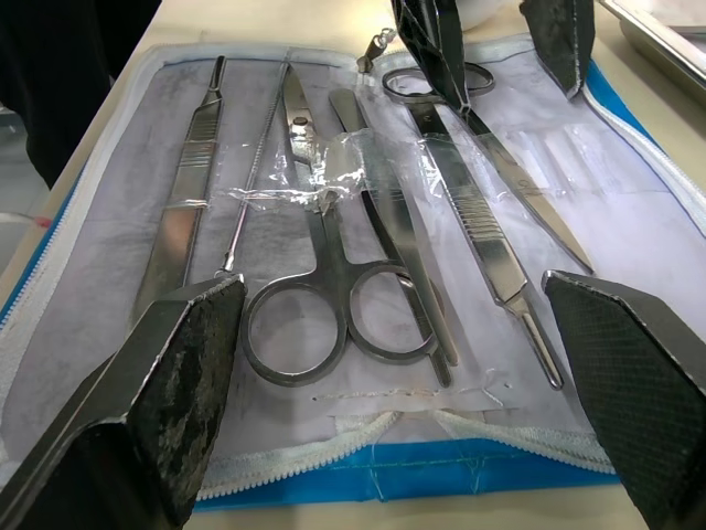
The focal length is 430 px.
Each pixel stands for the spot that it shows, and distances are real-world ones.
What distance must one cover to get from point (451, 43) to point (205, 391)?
138 millimetres

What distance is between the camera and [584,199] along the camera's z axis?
0.419 feet

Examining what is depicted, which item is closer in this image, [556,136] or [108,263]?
[108,263]

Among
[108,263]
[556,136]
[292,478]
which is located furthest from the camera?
[556,136]

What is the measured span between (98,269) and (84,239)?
12 mm

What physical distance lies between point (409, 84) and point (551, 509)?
0.496ft

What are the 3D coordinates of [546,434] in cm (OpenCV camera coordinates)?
(3.8, 3.4, 8.4)

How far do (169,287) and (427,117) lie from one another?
10.5 cm

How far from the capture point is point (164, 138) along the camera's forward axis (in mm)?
143

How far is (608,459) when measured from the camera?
0.080 m

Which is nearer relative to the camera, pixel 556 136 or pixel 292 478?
pixel 292 478

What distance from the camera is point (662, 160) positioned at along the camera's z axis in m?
0.135

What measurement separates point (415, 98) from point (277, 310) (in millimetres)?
104

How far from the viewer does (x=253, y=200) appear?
124mm

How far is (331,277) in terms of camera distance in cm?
10.8

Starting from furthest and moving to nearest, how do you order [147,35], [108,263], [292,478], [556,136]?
[147,35], [556,136], [108,263], [292,478]

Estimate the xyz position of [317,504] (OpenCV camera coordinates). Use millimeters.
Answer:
(-6, 44, 79)

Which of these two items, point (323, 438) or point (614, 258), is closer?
point (323, 438)

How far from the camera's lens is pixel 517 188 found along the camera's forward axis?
0.130 meters

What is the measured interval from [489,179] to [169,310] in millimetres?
101

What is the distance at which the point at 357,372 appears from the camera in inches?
3.71

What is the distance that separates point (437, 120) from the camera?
0.504 feet

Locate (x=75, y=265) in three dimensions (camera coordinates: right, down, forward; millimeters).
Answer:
(-68, 1, 106)
